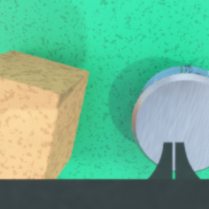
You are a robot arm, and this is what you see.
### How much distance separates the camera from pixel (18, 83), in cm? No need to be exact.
20

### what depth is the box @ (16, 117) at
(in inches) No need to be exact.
8

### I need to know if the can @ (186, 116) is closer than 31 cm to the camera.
Yes

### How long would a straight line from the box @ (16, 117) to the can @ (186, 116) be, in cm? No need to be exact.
12

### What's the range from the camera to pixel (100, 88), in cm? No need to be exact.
26

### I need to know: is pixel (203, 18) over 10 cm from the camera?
Yes

